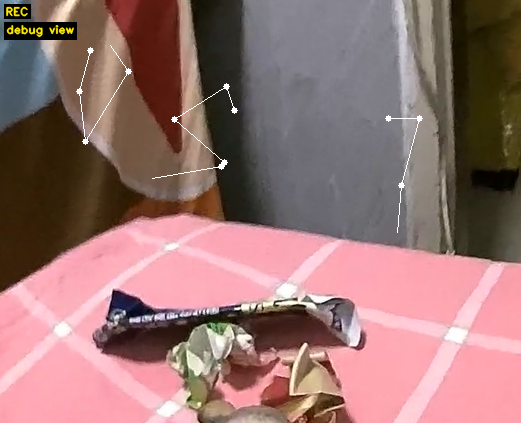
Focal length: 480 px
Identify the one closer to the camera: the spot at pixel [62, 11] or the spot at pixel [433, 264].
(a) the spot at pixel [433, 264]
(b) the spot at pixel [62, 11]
(a)

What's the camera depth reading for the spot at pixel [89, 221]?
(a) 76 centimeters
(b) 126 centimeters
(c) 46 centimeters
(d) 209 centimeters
(c)

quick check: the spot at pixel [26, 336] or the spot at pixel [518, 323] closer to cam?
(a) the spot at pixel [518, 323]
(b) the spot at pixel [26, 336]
(a)

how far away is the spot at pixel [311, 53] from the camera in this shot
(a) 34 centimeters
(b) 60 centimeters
(b)

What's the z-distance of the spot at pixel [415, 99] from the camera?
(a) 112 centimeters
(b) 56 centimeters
(b)

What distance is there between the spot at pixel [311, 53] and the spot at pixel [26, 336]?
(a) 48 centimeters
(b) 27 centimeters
(a)

